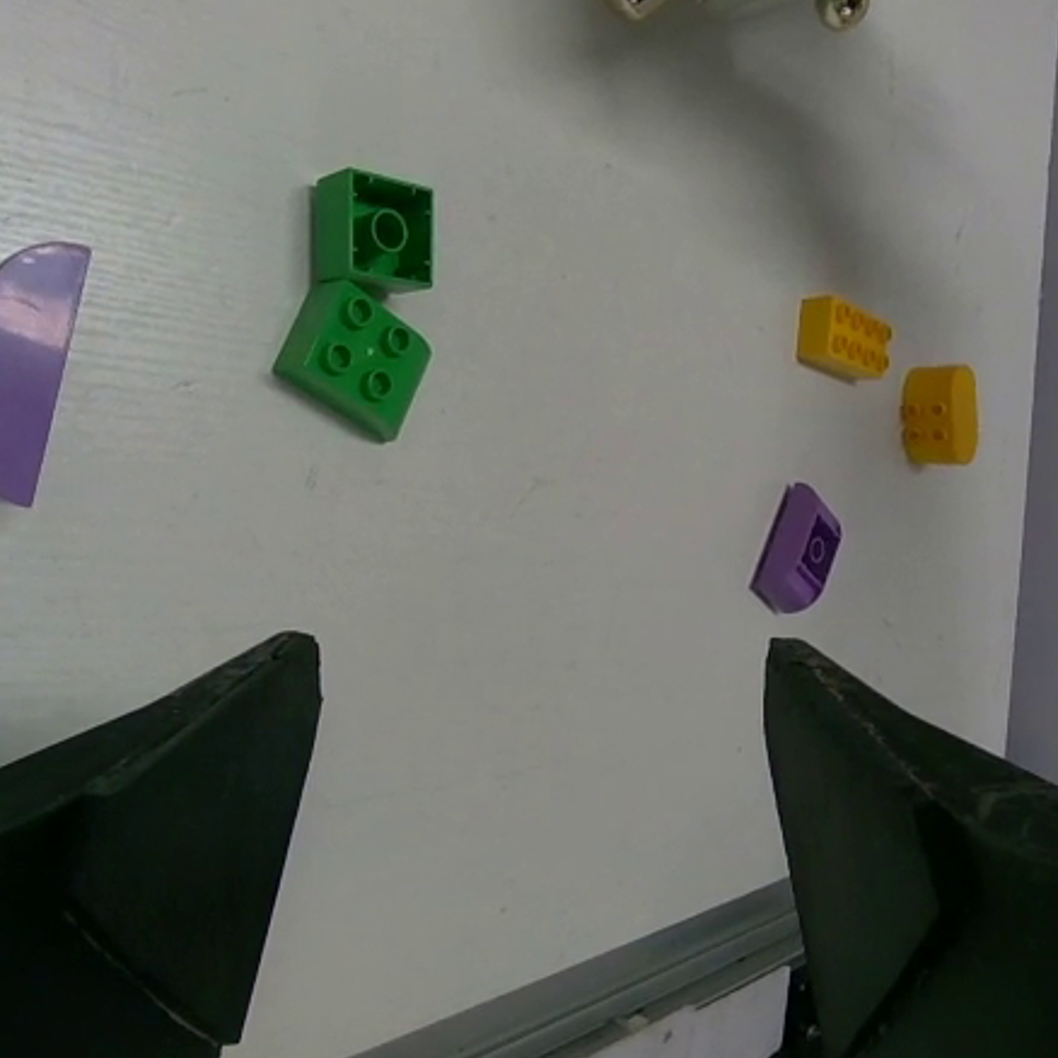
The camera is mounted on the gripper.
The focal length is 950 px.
If the purple lego at pixel (807, 530) were knocked directly away from the green lego at pixel (351, 353), would it slide toward the left or right edge of the picture? Answer: Right.
If someone wrongly assumed the yellow-orange lego at pixel (940, 407) and the green lego at pixel (351, 353) were equally far from the camera, would they overestimate or underestimate how big the yellow-orange lego at pixel (940, 407) is compared with the green lego at pixel (351, 353)? Answer: Underestimate.
If the rule is 'grab the yellow-orange lego at pixel (940, 407) unless it is farther from the camera than the green lego at pixel (351, 353)', should the yellow-orange lego at pixel (940, 407) be grabbed? Answer: No.
With the camera looking straight north, which compass direction, east or west, leads from the yellow-orange lego at pixel (940, 407) toward the green lego at pixel (351, 353)? Answer: West.
Suppose the yellow-orange lego at pixel (940, 407) gets flicked horizontally so it crosses the whole picture before leaving. Does it go right or left? Answer: Left.
